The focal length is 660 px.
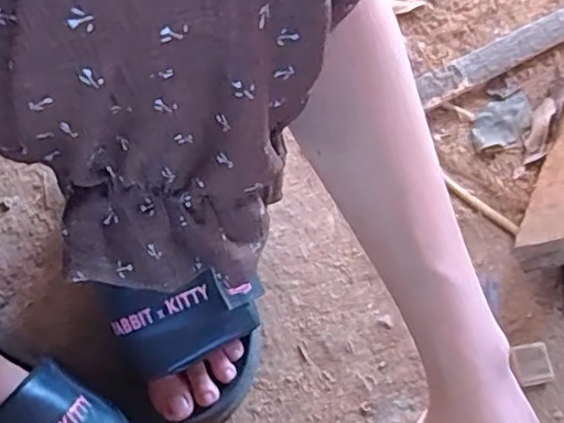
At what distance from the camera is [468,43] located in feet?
2.262

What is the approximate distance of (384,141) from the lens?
33.5cm

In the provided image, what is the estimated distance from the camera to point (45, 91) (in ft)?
0.530

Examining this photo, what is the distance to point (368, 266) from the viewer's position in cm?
57.0

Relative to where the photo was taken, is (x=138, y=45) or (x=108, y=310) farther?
(x=108, y=310)

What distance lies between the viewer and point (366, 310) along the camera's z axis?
0.550 meters

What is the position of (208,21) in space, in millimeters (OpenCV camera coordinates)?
(-16, -41, 147)

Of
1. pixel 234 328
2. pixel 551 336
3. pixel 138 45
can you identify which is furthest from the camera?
pixel 551 336

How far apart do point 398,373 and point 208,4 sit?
436 millimetres

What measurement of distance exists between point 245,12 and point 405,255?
0.210 m

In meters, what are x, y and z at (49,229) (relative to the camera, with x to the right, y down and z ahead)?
(-0.202, 0.017, 0.571)

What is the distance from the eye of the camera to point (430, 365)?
0.342 m

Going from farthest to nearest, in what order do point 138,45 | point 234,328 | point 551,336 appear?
point 551,336
point 234,328
point 138,45

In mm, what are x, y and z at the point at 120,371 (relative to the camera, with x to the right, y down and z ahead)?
(-130, 130, 518)

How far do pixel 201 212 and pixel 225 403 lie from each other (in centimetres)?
28.2

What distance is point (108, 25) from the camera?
141 millimetres

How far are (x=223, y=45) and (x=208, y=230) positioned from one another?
0.105m

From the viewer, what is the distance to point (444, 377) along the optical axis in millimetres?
334

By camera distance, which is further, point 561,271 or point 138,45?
point 561,271

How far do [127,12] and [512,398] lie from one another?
0.961 feet

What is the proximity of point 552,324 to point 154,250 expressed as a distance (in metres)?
0.421

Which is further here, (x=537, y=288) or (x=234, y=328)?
(x=537, y=288)

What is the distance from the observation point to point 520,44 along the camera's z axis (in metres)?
0.670
